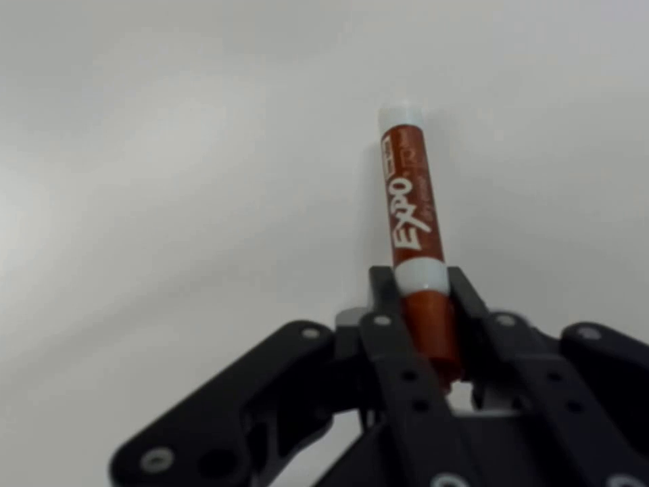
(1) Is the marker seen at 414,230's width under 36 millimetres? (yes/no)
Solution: Yes.
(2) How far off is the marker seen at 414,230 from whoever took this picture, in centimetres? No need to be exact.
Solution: About 17 centimetres from the camera.
